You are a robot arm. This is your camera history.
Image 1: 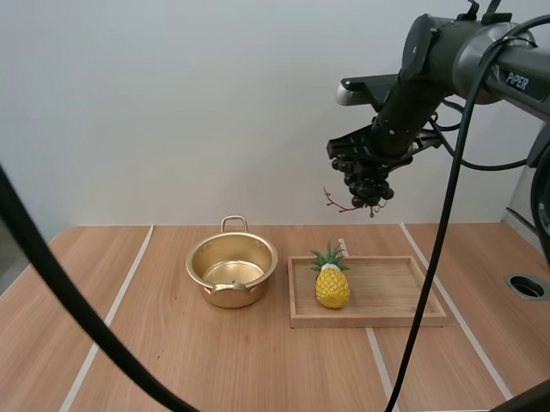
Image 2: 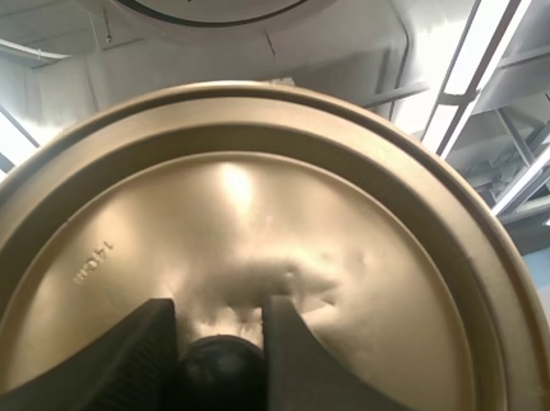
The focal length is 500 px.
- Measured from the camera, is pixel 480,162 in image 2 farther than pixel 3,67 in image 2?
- yep
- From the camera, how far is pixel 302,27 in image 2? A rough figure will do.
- 2.0 m
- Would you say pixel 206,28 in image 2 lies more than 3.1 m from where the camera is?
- nope
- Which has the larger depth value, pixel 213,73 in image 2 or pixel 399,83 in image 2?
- pixel 399,83 in image 2
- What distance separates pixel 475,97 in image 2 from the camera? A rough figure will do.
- 2.3 m
